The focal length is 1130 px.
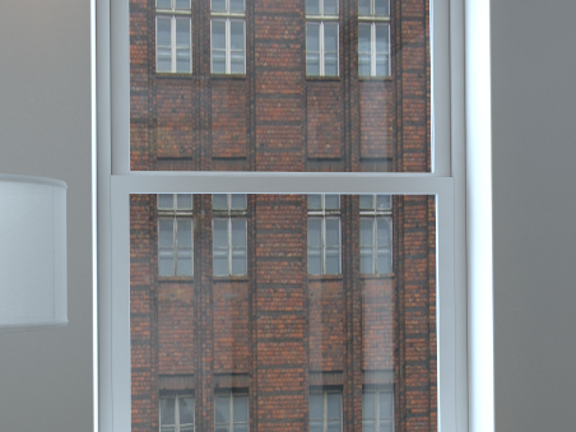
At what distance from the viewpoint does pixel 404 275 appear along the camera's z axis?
169 inches

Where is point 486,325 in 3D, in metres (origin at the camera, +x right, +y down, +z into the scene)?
(0.72, 0.40, 4.07)

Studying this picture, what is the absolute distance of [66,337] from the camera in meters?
3.81

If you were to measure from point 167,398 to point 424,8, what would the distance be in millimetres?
1785

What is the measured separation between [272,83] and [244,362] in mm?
1057

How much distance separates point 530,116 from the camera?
4.05 metres

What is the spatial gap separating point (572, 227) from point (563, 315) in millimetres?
321

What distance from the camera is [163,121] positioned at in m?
4.26

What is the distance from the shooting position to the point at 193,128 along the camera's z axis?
427 centimetres

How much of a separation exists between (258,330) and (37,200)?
1.61 metres

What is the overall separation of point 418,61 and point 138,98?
42.6 inches

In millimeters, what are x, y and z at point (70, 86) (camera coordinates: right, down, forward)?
(-723, -433, 3854)

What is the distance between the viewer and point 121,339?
416cm

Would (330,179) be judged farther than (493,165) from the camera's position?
Yes

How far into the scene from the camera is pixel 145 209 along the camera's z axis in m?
4.20

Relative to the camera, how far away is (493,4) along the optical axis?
4.05 meters

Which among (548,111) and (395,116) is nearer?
(548,111)

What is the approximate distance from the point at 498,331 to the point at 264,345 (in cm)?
88

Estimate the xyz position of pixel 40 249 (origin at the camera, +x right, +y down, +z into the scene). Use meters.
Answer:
(-0.59, 0.08, 2.77)

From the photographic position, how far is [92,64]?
12.8 ft
